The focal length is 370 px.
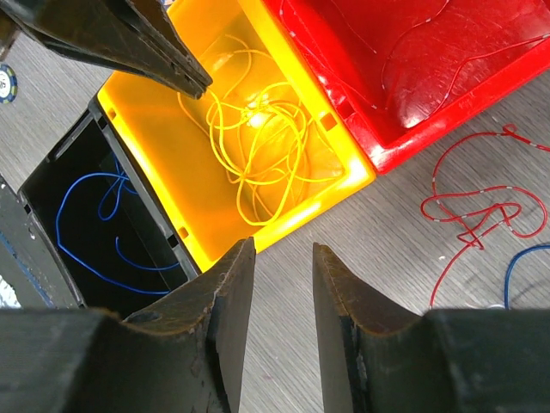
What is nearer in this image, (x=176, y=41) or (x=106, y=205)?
(x=176, y=41)

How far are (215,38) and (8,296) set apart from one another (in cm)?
41.0

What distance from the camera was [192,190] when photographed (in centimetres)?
24.5

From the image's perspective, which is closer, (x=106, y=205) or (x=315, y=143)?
(x=315, y=143)

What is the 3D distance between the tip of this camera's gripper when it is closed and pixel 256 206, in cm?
14.0

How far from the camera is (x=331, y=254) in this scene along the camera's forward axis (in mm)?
127

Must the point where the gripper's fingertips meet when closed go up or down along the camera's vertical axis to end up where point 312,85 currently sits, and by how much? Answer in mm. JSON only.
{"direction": "up", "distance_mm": 75}

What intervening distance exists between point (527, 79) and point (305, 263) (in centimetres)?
18.6

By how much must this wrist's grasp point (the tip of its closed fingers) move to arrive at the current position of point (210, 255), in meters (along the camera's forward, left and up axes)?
(0.076, 0.042, -0.012)

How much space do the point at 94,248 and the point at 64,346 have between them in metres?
0.31

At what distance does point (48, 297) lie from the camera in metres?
0.43

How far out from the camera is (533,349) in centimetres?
3.1

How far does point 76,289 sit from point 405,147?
253 mm

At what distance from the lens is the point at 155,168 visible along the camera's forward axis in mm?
232

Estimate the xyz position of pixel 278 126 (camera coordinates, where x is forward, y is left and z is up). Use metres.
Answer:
(0.271, -0.003, 0.058)

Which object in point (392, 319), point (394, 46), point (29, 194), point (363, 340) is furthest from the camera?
point (29, 194)

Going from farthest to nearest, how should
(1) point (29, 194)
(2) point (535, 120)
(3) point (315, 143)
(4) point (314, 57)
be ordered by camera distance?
1. (1) point (29, 194)
2. (3) point (315, 143)
3. (2) point (535, 120)
4. (4) point (314, 57)

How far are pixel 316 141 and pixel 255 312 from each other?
0.15 metres

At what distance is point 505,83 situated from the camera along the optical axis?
14.3 cm

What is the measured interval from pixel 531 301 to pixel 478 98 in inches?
5.71

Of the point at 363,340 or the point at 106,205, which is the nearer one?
the point at 363,340

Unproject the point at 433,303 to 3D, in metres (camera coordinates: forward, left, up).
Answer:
(0.246, -0.107, -0.065)

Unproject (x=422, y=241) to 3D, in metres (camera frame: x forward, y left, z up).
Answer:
(0.242, -0.098, -0.023)

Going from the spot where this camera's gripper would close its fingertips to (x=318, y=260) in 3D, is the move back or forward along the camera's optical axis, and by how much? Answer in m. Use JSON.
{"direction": "back", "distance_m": 0.030}

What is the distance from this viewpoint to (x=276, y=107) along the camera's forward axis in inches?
10.59

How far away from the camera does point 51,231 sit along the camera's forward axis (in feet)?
0.95

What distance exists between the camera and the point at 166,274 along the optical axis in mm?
339
